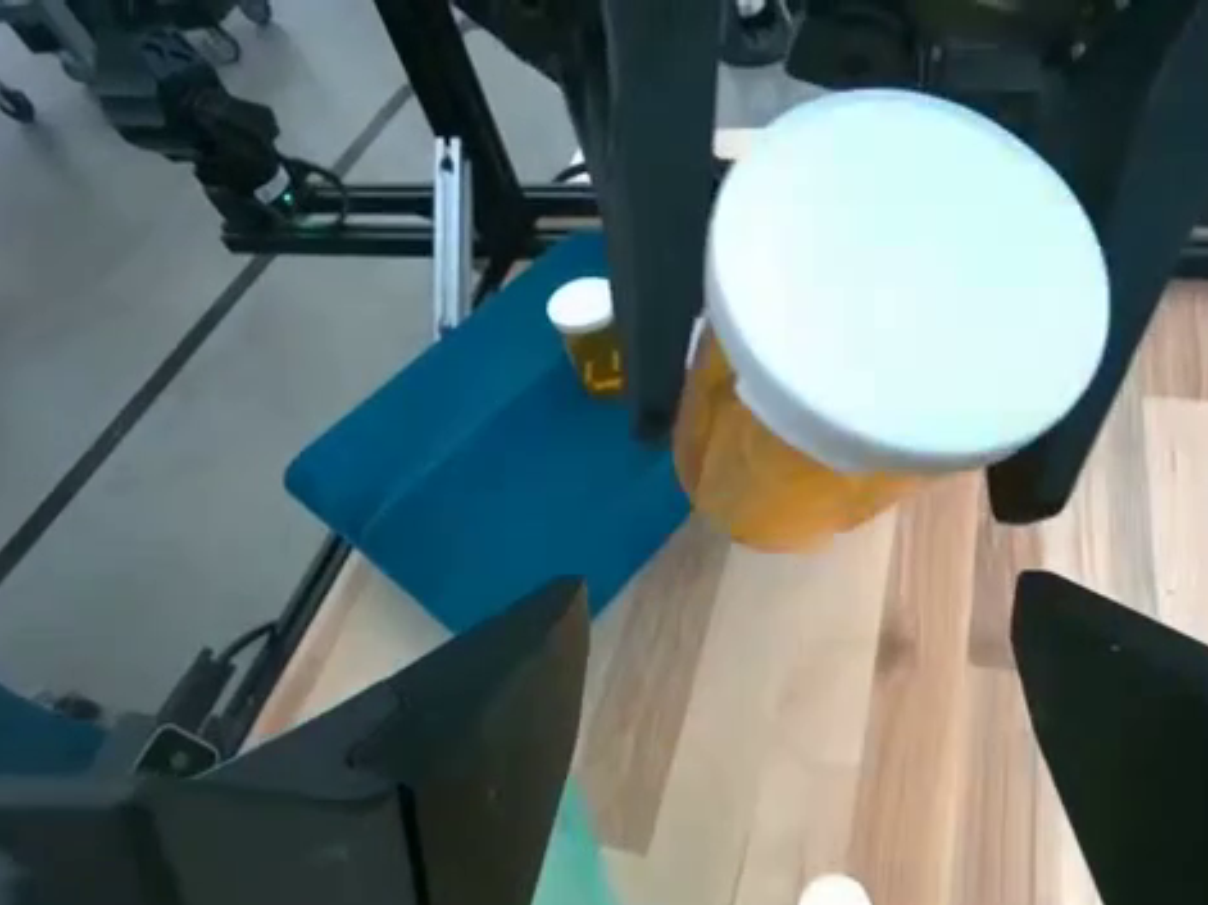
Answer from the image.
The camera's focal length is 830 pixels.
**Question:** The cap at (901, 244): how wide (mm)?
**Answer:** About 47mm, judging by the image.

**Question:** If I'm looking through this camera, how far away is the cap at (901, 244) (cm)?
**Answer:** About 9.2cm from the camera.

